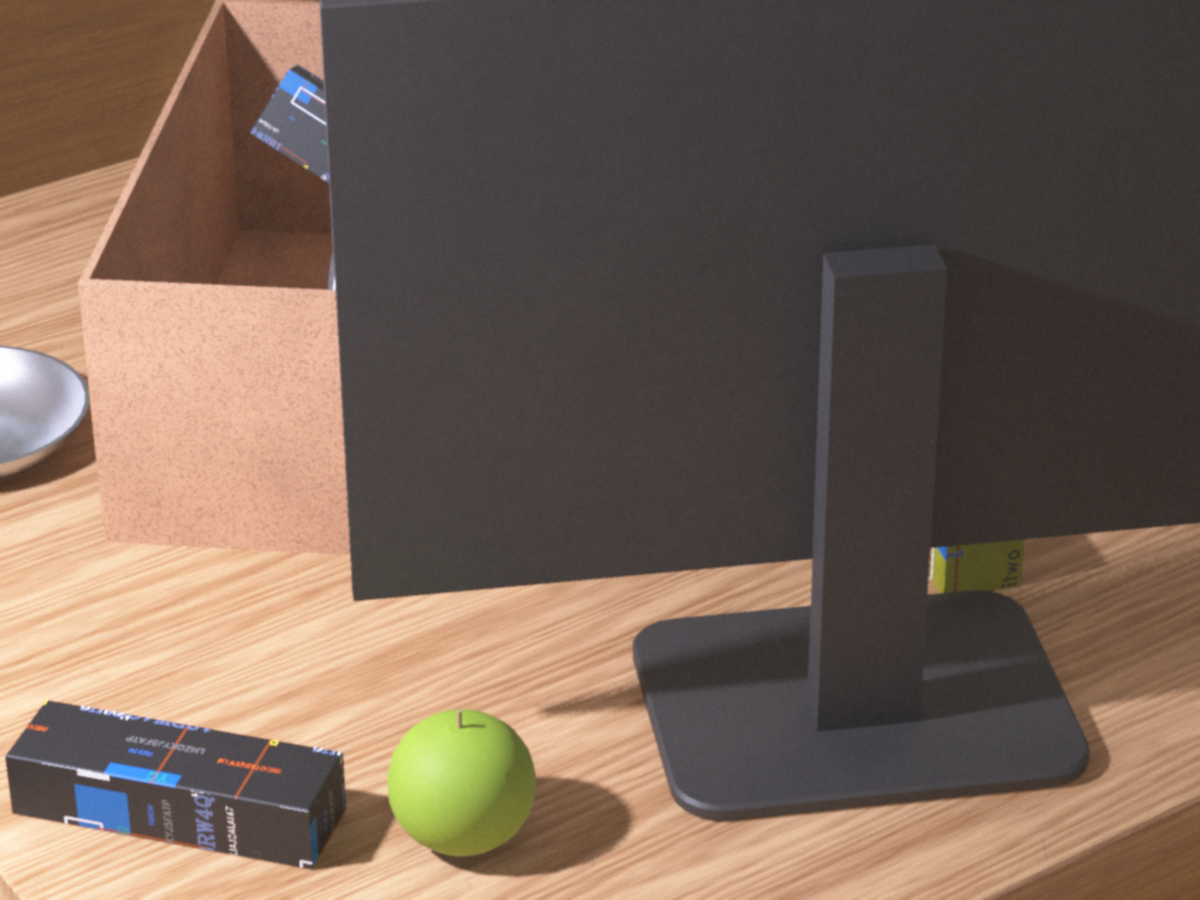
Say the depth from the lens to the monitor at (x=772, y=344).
1.58 m

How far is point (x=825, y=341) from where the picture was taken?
1.57 m

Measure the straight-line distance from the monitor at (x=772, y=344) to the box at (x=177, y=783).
0.37 m

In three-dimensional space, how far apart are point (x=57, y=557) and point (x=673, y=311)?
0.46 m

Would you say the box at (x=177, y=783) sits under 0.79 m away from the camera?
no

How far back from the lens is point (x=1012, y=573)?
1.80 m

